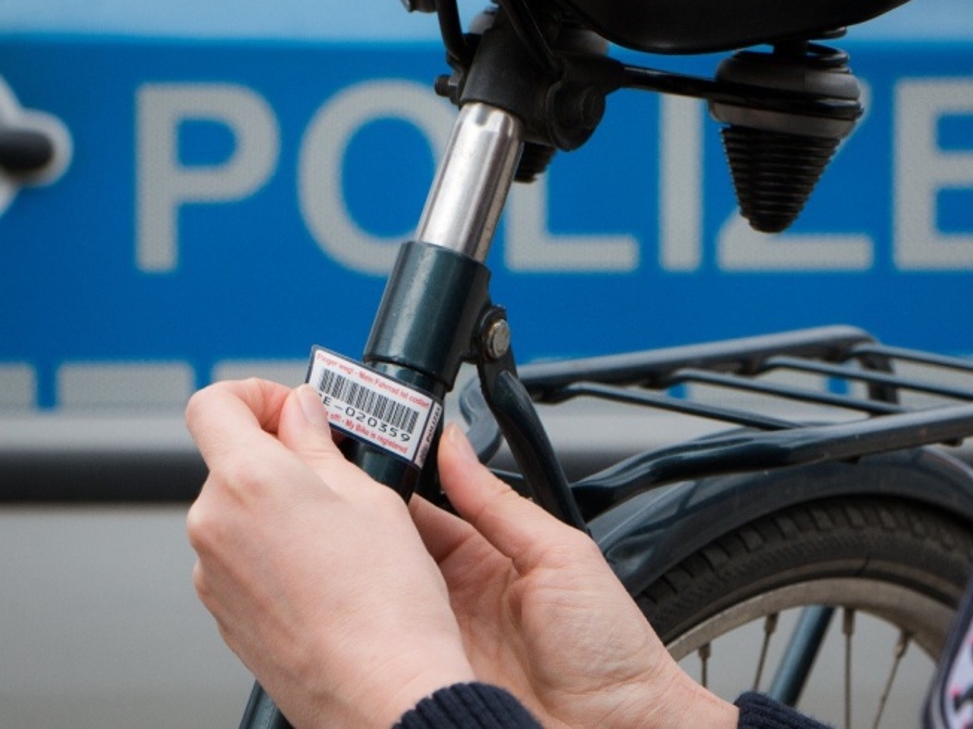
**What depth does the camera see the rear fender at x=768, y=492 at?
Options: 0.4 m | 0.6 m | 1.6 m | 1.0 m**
1.6 m

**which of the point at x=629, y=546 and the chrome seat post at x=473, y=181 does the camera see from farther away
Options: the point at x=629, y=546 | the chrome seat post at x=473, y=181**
the point at x=629, y=546

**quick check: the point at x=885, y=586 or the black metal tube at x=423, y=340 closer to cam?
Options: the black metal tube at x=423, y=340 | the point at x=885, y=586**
the black metal tube at x=423, y=340

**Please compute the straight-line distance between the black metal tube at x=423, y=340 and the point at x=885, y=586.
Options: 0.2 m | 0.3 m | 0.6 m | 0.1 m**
0.6 m

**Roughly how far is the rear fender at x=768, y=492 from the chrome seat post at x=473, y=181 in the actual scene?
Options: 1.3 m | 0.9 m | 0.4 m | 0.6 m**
0.4 m

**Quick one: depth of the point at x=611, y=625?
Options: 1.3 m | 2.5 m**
1.3 m

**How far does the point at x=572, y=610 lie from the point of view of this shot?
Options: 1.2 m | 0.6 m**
1.2 m

